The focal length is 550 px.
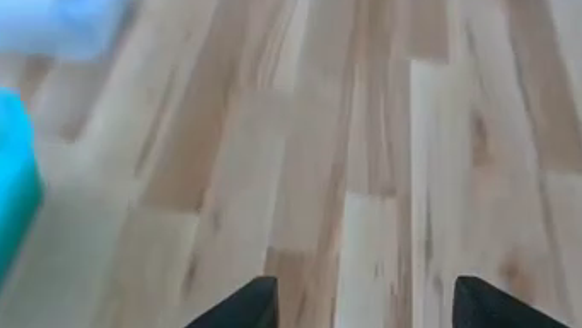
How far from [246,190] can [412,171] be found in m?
0.114

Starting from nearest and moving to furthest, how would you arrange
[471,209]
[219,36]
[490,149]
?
[471,209], [490,149], [219,36]

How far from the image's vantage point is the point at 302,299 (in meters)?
0.315

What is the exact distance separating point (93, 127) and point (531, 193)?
0.304 m

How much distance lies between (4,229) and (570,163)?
36.9cm

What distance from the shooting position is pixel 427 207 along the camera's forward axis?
0.359 m

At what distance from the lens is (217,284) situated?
0.318 metres

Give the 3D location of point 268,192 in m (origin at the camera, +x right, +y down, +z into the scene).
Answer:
(-0.014, 0.019, 0.362)

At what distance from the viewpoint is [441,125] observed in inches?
15.99

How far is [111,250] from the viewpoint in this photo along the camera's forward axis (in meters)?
0.330

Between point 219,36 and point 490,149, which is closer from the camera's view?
point 490,149

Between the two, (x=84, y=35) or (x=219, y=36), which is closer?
(x=84, y=35)

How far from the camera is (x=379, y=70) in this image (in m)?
0.441

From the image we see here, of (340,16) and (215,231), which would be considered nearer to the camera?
(215,231)

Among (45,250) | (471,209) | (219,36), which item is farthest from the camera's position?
(219,36)

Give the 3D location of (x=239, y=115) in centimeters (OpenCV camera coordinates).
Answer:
(-3.6, -3.4, 40.3)

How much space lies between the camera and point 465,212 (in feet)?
1.171

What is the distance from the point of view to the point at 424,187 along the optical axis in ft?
1.211

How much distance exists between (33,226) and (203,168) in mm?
108

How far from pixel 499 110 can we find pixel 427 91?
0.057 metres

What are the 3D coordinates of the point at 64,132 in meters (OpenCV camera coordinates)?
(-0.153, -0.021, 0.385)

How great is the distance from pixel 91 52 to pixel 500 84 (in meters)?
0.317

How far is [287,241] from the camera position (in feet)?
1.111
